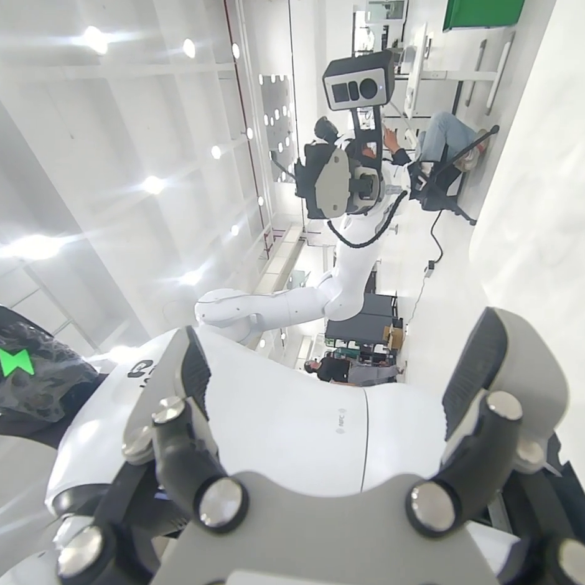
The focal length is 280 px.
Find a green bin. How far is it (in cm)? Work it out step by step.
Position in the image: (470, 19)
Edges: (445, 15), (519, 15)
Span in pixels = 519 − 445 = 74 px
Real span ≈ 48.6 cm
Distance from the camera = focal length × real span / span in pixels = 280 × 48.6 / 74 = 183.9 cm
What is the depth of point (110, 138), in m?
3.752
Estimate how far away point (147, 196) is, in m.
4.279
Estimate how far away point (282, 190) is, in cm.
693.7
